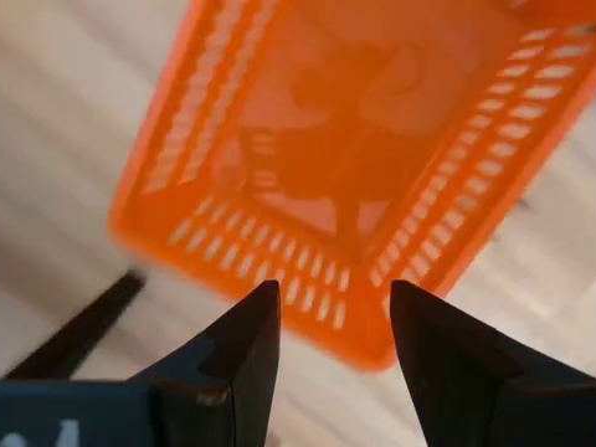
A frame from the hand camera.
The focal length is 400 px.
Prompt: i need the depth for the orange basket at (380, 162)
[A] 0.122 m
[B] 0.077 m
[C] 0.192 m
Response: [C] 0.192 m

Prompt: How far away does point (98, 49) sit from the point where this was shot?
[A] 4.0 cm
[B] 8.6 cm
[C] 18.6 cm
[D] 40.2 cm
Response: [C] 18.6 cm

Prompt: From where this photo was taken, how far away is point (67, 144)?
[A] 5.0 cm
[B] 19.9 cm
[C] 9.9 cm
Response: [B] 19.9 cm

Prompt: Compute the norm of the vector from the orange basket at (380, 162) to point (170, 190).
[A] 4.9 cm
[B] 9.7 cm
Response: [B] 9.7 cm

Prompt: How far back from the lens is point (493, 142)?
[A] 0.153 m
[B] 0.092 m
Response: [A] 0.153 m

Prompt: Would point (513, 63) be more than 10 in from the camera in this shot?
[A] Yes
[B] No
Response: [B] No

